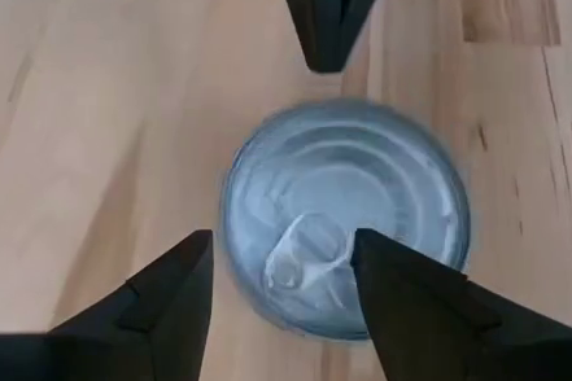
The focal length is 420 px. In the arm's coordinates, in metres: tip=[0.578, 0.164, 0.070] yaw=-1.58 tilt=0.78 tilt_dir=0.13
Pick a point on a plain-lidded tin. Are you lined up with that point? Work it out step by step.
Plain-lidded tin: at (341, 169)
Going straight down, the gripper lands at: (296, 269)
Offset right in the image ~ 0.018 m
Offset up in the image ~ 0.034 m
Image right, in the arm's axes = (cos(yaw), sin(yaw)) = (cos(-1.58), sin(-1.58)) = (-0.009, -1.000)
Image up, in the arm's axes = (-sin(yaw), cos(yaw)) = (1.000, -0.009)
Move = offset right * image right + offset up * image up = 0.018 * (-0.009, -1.000) + 0.034 * (1.000, -0.009) = (0.034, -0.018) m
Target = tip + move = (0.578, 0.164) + (0.034, -0.018) = (0.612, 0.146) m
Distance to move = sqrt(0.034**2 + (-0.018)**2) = 0.038 m
Lined up (within 0.02 m)? 0.038 >= 0.02, so no
